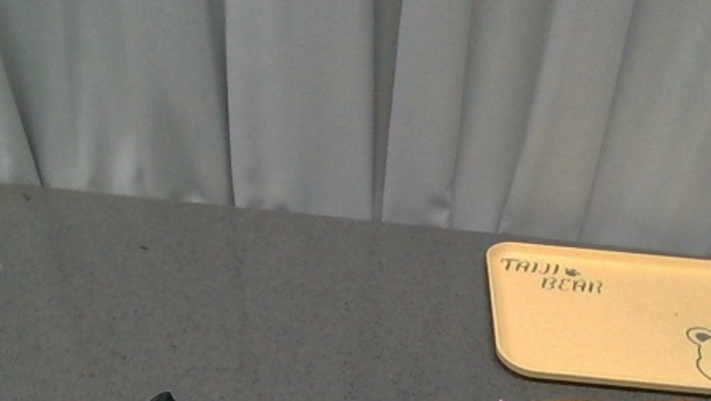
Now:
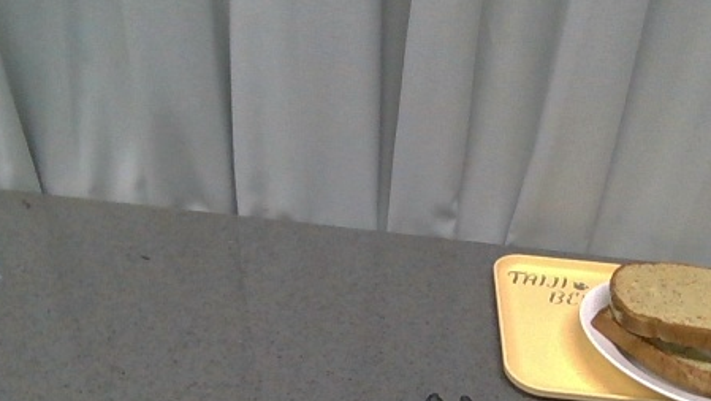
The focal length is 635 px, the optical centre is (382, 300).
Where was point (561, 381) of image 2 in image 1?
[552, 363]
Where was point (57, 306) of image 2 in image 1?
[58, 295]
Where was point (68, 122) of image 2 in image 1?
[67, 116]
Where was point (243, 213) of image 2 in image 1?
[240, 204]
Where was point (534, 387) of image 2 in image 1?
[526, 369]
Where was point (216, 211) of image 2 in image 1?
[213, 202]
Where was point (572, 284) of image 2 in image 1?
[563, 270]
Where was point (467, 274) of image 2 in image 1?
[461, 262]
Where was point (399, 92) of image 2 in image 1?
[393, 83]
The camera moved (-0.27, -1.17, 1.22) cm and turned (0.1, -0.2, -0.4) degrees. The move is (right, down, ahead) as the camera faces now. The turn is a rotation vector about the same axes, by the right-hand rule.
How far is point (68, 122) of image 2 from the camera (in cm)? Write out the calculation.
In image 1: (67, 116)
Lens distortion: small
Without the rotation = (67, 116) rotated by (-0.1, 0.2, 0.4) degrees = (71, 115)
Parallax in y = 115 − 122 = -7 px, too small to triangulate
Depth ≈ 74.5 cm
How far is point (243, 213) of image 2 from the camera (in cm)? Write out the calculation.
In image 1: (240, 204)
Lens distortion: small
Without the rotation = (240, 204) rotated by (-0.1, 0.2, 0.4) degrees = (243, 204)
Parallax in y = 204 − 213 = -9 px, too small to triangulate
Depth ≈ 76.0 cm
